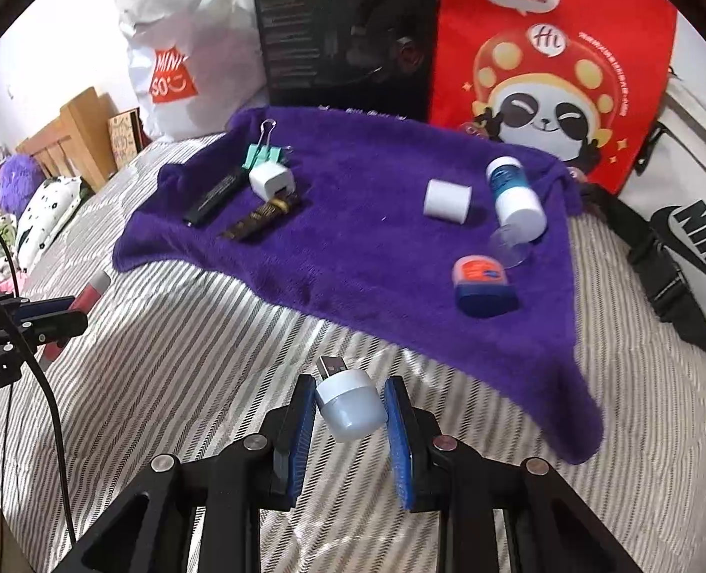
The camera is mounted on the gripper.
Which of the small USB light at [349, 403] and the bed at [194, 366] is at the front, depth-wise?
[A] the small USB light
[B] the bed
A
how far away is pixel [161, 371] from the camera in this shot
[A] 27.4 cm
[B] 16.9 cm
B
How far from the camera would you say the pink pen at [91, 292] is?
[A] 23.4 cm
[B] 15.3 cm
B
